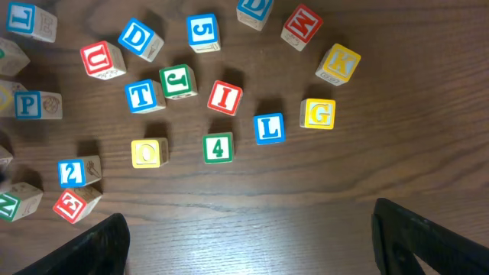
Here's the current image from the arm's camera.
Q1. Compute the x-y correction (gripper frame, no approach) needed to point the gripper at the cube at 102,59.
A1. 14.9 cm to the left, 3.6 cm up

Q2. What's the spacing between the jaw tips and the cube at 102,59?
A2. Approximately 25.2 cm

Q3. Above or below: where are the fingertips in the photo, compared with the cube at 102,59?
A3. Below

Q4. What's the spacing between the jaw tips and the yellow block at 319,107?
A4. Approximately 19.2 cm

